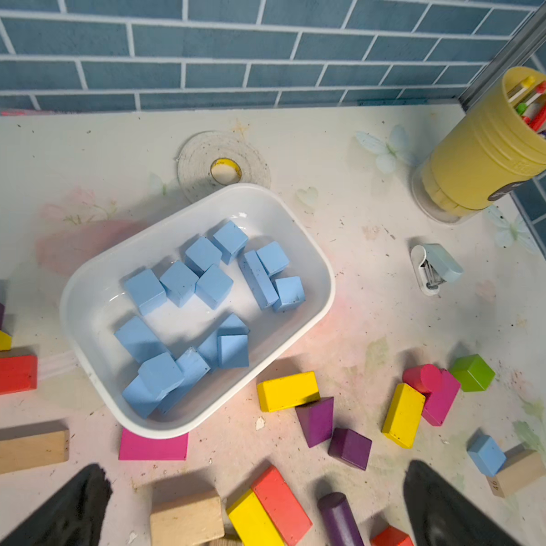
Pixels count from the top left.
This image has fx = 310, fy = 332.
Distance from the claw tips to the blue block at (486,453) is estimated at 15.7 inches.
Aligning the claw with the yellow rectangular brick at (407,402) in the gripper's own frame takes 7.0 inches to the right and 7.0 inches down.
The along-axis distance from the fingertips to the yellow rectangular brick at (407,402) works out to 7.8 inches.
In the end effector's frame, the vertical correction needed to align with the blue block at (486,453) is 9.1 inches down.
